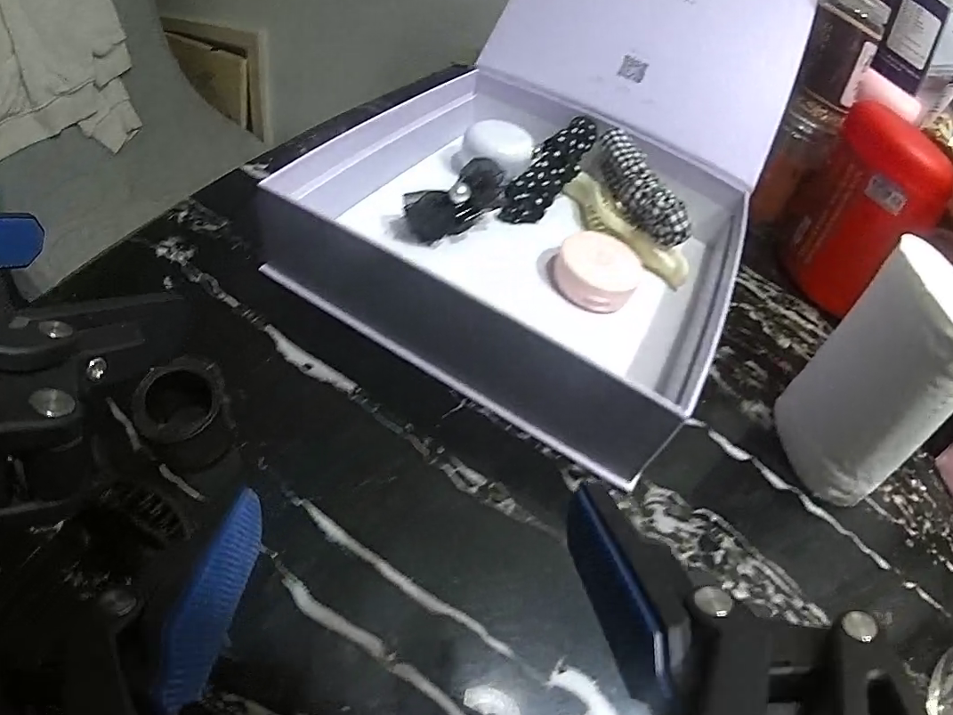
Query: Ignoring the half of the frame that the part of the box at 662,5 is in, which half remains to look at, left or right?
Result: left
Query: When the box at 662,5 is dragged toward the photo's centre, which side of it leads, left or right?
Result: left
